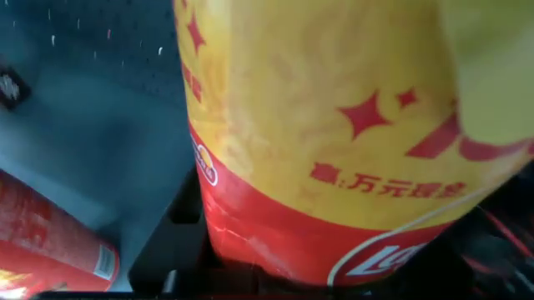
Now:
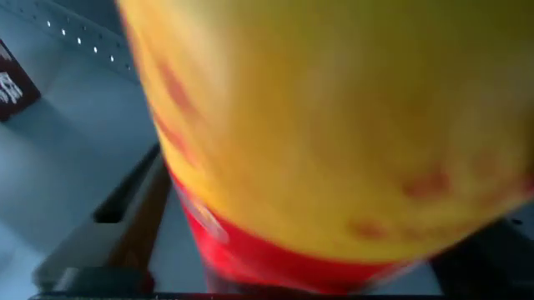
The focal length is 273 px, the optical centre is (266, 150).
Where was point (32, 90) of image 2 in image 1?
[24, 88]
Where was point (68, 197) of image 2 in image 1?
[65, 152]
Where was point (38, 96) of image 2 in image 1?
[30, 92]
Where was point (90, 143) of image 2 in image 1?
[74, 119]
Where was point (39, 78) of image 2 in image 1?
[28, 80]
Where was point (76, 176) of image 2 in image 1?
[68, 139]
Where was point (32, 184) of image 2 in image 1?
[39, 147]
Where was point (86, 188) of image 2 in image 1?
[76, 145]
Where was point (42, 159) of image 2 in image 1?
[43, 132]
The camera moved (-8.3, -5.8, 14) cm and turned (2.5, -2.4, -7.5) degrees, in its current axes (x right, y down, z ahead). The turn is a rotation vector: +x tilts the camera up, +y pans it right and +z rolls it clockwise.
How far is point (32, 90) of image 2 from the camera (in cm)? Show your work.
Match in image 1: (24, 88)
Lens distortion: small
Without the rotation = (24, 88) rotated by (-2.5, 2.4, 7.5) degrees = (55, 73)
Shift in x = 55 - 32 = 23 px
Pixels from centre = 55 - 266 = -211 px
Depth = (focal length * move right - pixels from centre * move ahead) / shift = (273 * (-8.3) - (-211) * 14) / 23 = (-2265.9 - (-2954)) / 23 = 688.1 / 23 = 29.9 cm
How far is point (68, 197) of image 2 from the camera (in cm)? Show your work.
Match in image 1: (65, 152)
Lens distortion: small
Without the rotation = (65, 152) rotated by (-2.5, 2.4, 7.5) degrees = (83, 139)
Shift in y = 139 - 197 = -58 px
Pixels from centre = 139 - 150 = -11 px
Depth = (focal length * move down - pixels from centre * move ahead) / shift = (273 * (-5.8) - (-11) * 14) / (-58) = (-1583.4 - (-154)) / (-58) = -1429.4 / (-58) = 24.6 cm
